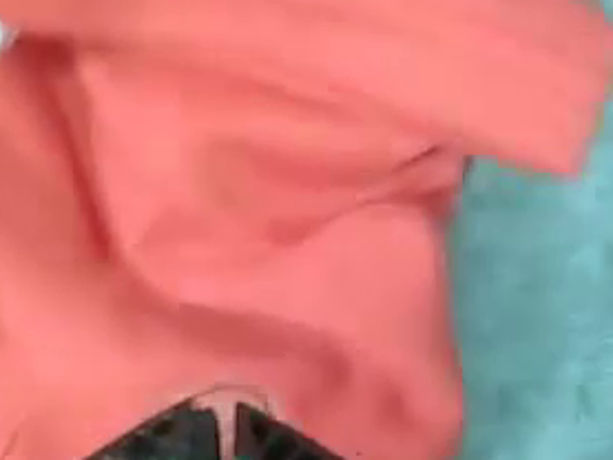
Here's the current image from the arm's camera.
Could you tell me how far apart the spot at pixel column 574, row 189 and the spot at pixel column 178, row 332 really are? 8.0 centimeters
Could you tell me how far apart the spot at pixel column 465, row 32 and the spot at pixel column 423, row 51 really are? 0.7 centimeters
Could you tell me how far apart the spot at pixel column 587, row 458 and the spot at pixel column 534, row 288 really are? 4.5 centimeters
How far from the camera would you say the spot at pixel column 465, row 32 is? 16.9 centimeters
For my depth test, please say which of the spot at pixel column 423, row 51 and the spot at pixel column 587, row 458 is the farther object. the spot at pixel column 587, row 458
In this picture, how far from the camera is the spot at pixel column 534, row 288? 19.7 centimeters
What depth does the camera see the spot at pixel column 574, row 189 at? 18.6 centimeters
